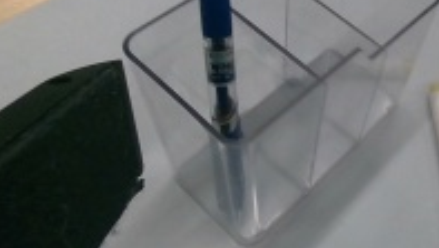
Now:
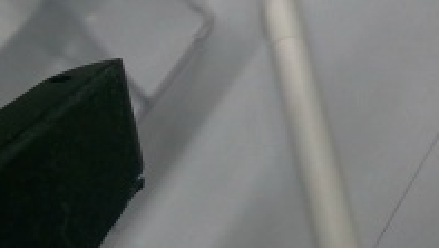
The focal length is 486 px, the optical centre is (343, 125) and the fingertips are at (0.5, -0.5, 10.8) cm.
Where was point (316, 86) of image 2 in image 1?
out of view
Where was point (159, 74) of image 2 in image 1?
[363, 129]
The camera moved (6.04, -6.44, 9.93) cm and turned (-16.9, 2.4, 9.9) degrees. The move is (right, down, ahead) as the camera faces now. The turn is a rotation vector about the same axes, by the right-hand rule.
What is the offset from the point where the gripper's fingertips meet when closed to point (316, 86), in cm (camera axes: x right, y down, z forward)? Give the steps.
In image 1: out of view, so can't triangulate
Depth by eye ≈ 17.5 cm
Right of the camera = (x - centre x) × depth / focal length = (316 - 343) × 17.5 / 486 = -1.0 cm
Down from the camera = (y - centre y) × depth / focal length = (86 - 125) × 17.5 / 486 = -1.4 cm
Offset = (right, down, depth) - fingertips = (-1.0, -1.4, 17.5) - (0.5, -0.5, 10.8) = (-1.5, -0.9, 6.7) cm
Between the fingers? no
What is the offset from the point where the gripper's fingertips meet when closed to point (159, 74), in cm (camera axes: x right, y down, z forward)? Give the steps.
In image 1: (363, 129)
Lens distortion: small
Without the rotation = (363, 129) rotated by (16.9, -2.4, -9.9) degrees = (331, -19)
Parallax in x = 331 - 159 = 172 px
Pixels from centre = 331 - 343 = -12 px
Depth = (focal length × move right - pixels from centre × move ahead) / parallax = (486 × 6.04 - (-12) × 9.93) / 172 = (2935.44 - (-119.16)) / 172 = 3054.6 / 172 = 17.8 cm
Right of the camera = (x - centre x) × depth / focal length = (159 - 343) × 17.8 / 486 = -6.7 cm
Down from the camera = (y - centre y) × depth / focal length = (74 - 125) × 17.8 / 486 = -1.9 cm
Offset = (right, down, depth) - fingertips = (-6.7, -1.9, 17.8) - (0.5, -0.5, 10.8) = (-7.2, -1.4, 7.0) cm
Between the fingers? no
